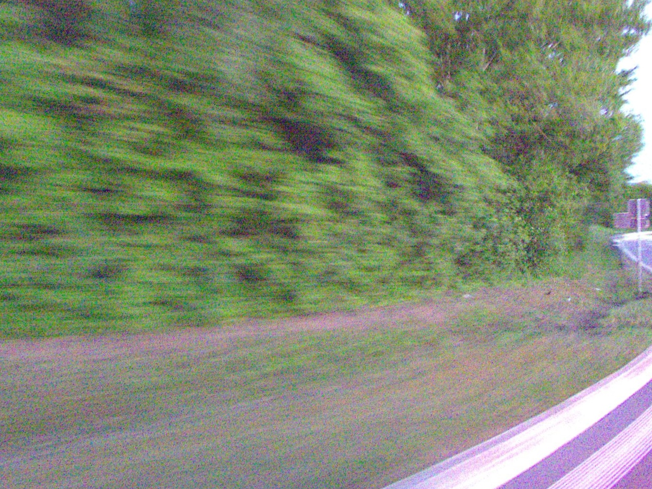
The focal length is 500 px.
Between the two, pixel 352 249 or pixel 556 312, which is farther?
pixel 556 312

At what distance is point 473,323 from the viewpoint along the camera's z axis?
8909mm

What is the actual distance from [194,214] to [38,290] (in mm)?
1876

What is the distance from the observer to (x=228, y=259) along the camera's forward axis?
7080 millimetres

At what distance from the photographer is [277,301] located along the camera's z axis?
779 cm

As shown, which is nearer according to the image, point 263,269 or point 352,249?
point 263,269

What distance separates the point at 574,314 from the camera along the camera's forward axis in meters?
11.2

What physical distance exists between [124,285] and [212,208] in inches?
53.8

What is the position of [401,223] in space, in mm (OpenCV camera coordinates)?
(1537, -401, 9852)

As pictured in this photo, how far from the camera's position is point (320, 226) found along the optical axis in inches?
318

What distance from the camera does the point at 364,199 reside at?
882 cm

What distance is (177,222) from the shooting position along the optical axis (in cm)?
649

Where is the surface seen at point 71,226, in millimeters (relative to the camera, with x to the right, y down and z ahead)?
(-3071, -211, 6337)

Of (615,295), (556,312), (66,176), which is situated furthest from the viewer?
(615,295)

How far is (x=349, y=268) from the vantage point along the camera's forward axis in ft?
26.3

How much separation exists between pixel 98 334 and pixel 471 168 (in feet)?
23.2

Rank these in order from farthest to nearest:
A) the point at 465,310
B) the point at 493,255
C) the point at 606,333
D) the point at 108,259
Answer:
1. the point at 493,255
2. the point at 465,310
3. the point at 606,333
4. the point at 108,259

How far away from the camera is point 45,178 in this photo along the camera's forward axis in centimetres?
580

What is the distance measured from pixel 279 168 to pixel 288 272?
1.61 metres

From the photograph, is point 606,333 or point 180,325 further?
point 606,333

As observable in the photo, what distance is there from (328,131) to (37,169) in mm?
3741

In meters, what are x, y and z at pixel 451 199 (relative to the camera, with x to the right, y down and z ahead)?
(2.66, -0.92, 10.25)

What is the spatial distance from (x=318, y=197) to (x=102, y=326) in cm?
334
